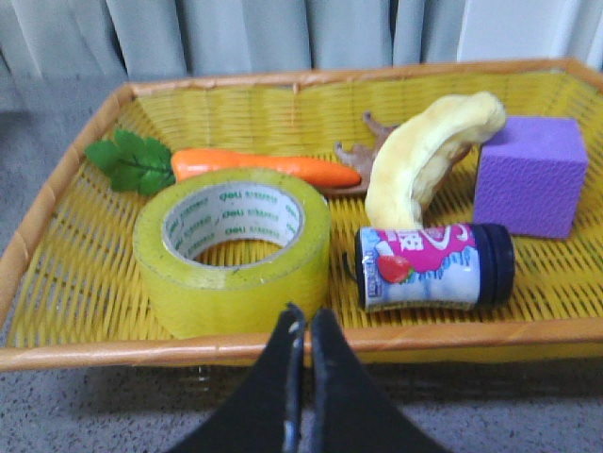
Operator: In which lateral direction, left or right, does the yellow-green tape roll sit relative to the gripper? Reply in plain English.
Robot: To line up with the yellow-green tape roll, the gripper must shift left.
Operator: Figure out the distance from the fingertips to the purple cube. Reply in plain English.
Robot: The gap between the jaw tips and the purple cube is about 227 millimeters.
Operator: Should the hand be moved left or right to match up with the yellow basket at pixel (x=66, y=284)? Reply in plain English.
Robot: To reach the yellow basket, the hand has to go left.
Operator: What's the lateral misalignment of the banana relative to the jaws? Reply in plain English.
Robot: The side-to-side move that centers the gripper on the banana is 81 millimeters right.
Operator: How far do the arm's fingertips sit from the orange carrot? Reply in plain English.
Robot: The gap between the jaw tips and the orange carrot is about 235 millimeters.
Operator: how far ahead of the gripper tips is the yellow-green tape roll along its axis
Reply in plain English.
Robot: For the fingertips to be even with the yellow-green tape roll, the arm must advance 196 millimeters.
Operator: How far should the fingers shift up or down, in the wrist frame, to be in line with the banana? Reply in plain English.
Robot: In the wrist view, the vertical jog that puts the tool tip in line with the banana is 1 millimeter up.
Operator: After a 300 millimeters push forward along its pointing axis, is the end effector still shy of the yellow basket? Yes or no?
Robot: no
